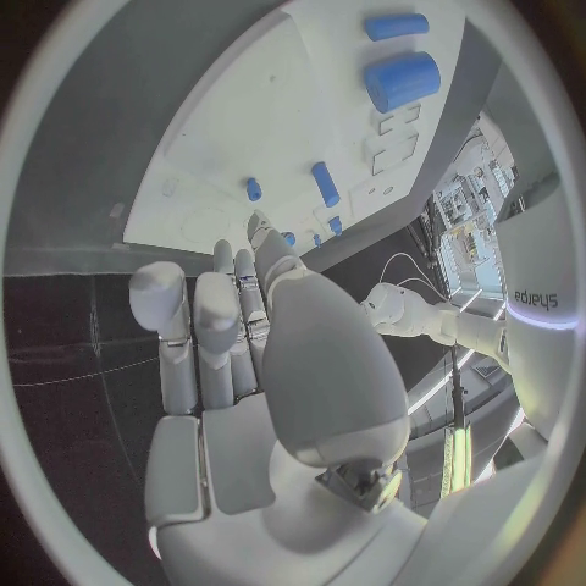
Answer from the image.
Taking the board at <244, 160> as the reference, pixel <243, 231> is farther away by 0.12 metres.
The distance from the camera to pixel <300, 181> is 0.18 metres.
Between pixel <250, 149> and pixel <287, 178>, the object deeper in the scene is pixel <287, 178>.
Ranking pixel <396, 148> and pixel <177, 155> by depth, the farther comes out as pixel <396, 148>.
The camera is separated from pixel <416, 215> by 0.56 metres.
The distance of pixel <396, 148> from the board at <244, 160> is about 0.18 metres.
